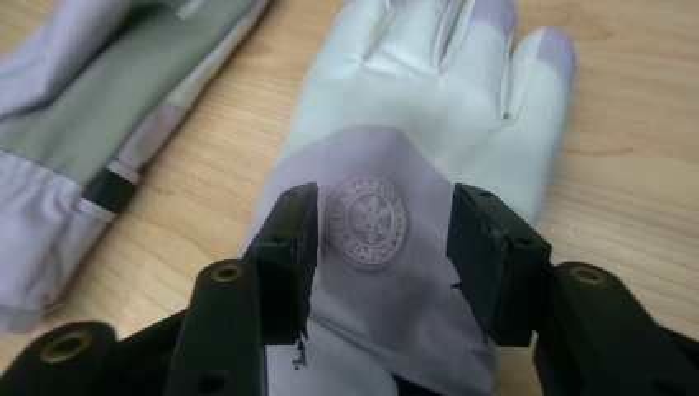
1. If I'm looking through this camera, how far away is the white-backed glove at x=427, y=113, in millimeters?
113
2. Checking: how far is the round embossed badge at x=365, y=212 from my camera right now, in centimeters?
9.8
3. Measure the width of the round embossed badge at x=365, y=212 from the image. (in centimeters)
2.2
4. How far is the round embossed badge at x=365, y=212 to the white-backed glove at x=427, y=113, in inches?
1.6
